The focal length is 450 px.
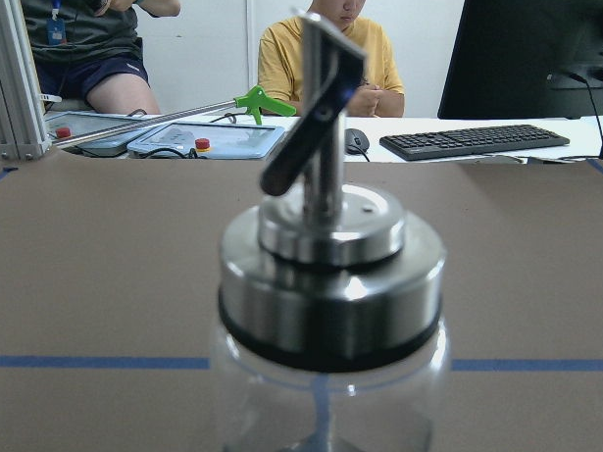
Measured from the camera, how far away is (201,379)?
0.925 ft

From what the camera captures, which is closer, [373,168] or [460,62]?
[373,168]

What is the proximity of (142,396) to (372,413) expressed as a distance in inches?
7.54

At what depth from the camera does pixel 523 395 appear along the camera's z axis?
27.4cm

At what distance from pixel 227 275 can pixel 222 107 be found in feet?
3.328

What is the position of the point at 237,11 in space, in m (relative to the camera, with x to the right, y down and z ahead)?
(-0.322, -1.086, 2.286)

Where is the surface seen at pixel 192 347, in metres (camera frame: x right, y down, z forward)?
(-0.074, 0.082, 0.308)

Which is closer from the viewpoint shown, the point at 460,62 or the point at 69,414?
the point at 69,414

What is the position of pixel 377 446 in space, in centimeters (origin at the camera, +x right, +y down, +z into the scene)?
(2.2, 6.4, 13.1)

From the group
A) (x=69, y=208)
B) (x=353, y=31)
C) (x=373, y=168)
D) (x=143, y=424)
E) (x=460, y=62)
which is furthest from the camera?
(x=353, y=31)

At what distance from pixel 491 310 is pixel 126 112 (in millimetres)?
1322

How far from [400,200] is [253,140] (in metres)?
0.526

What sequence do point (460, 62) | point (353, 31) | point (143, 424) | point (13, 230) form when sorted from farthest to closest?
point (353, 31), point (460, 62), point (13, 230), point (143, 424)

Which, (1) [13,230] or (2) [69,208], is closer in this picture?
(1) [13,230]

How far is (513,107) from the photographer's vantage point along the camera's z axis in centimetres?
74.5

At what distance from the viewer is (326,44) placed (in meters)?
0.083

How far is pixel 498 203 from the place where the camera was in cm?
53.2

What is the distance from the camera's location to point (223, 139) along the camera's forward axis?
985 millimetres

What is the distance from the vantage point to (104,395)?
0.270 meters

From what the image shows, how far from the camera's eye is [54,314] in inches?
13.27

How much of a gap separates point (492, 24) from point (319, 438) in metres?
0.713

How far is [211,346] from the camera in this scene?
0.310m

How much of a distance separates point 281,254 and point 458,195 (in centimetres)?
50.2
